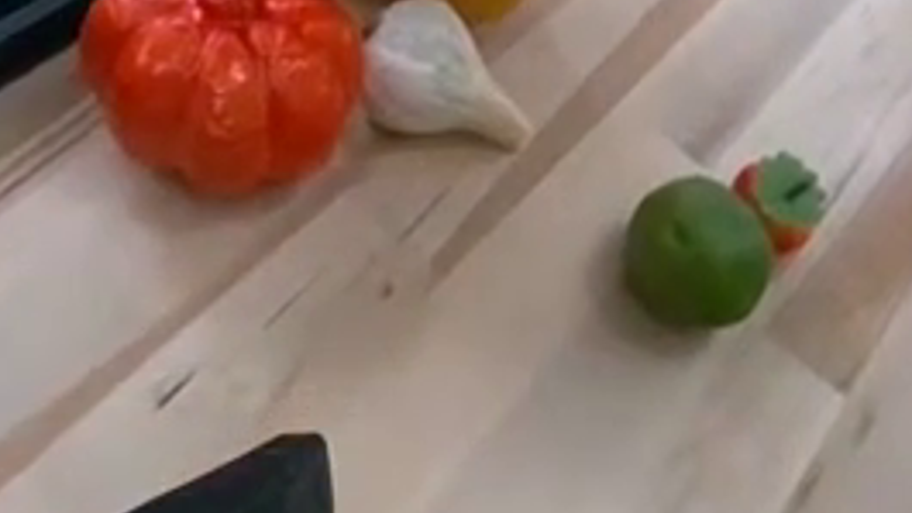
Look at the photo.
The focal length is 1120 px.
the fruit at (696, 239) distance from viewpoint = 35.8 cm.
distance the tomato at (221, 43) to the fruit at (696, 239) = 15.4 cm.
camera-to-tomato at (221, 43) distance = 31.2 cm.
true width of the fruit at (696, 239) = 4.8 cm.
